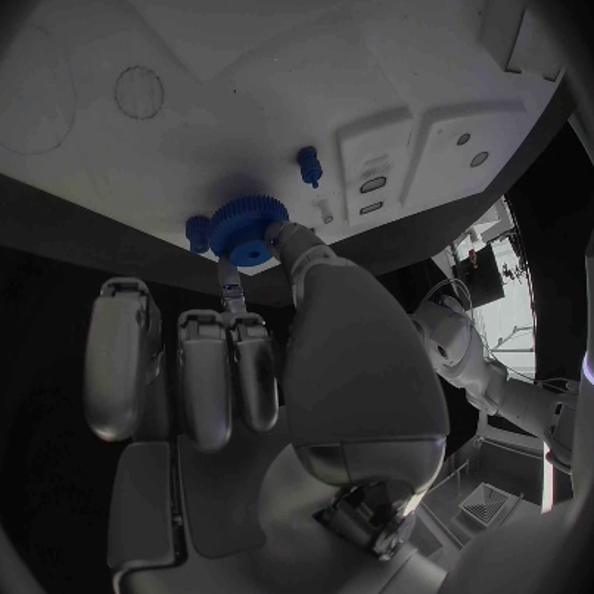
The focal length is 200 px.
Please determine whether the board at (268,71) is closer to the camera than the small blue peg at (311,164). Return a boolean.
true
